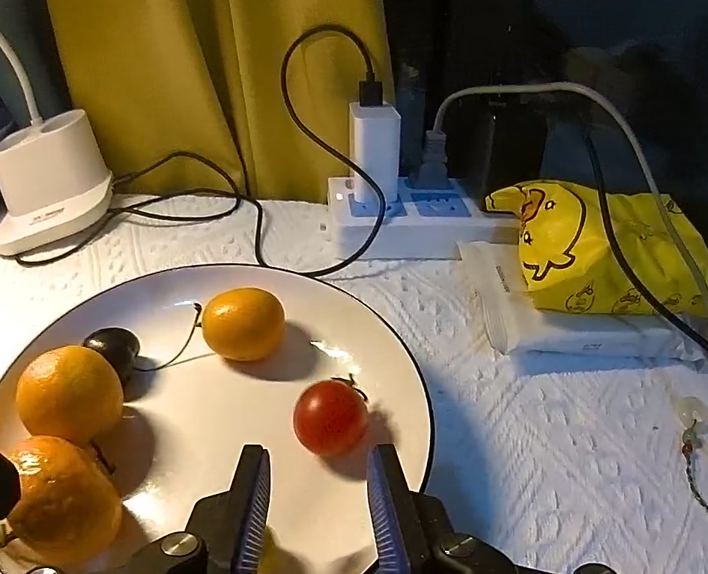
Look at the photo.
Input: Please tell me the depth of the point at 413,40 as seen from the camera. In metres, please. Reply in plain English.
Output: Looking through the camera, the point at 413,40 is about 0.314 m away.
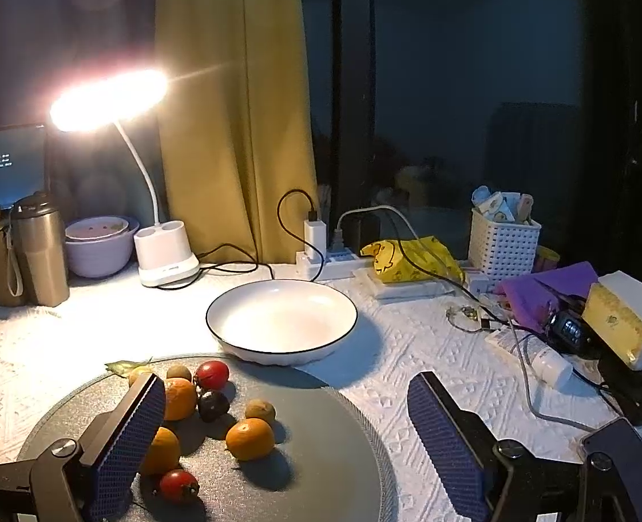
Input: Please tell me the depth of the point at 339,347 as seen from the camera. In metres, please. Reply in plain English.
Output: Looking through the camera, the point at 339,347 is about 0.389 m away.
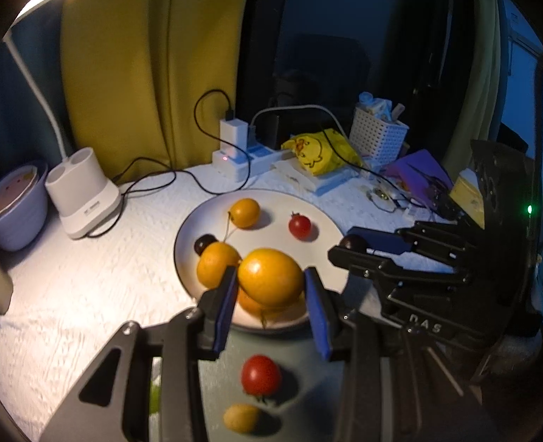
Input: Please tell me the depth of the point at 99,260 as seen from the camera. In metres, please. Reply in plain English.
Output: Looking through the camera, the point at 99,260 is about 0.186 m away.
